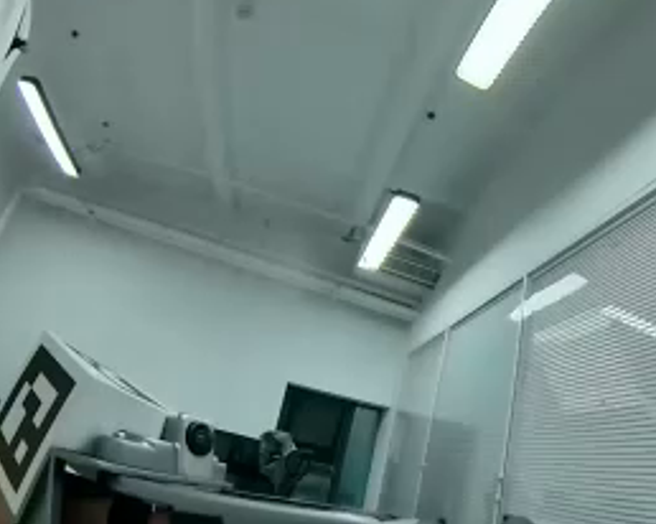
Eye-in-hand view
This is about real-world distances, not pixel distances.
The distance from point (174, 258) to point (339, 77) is 9.5 ft.
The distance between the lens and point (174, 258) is 15.8 ft.
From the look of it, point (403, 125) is 10.7 ft from the camera.
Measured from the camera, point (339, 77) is 10.4 ft away.
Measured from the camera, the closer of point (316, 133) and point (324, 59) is point (324, 59).
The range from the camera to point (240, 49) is 10.4 ft.
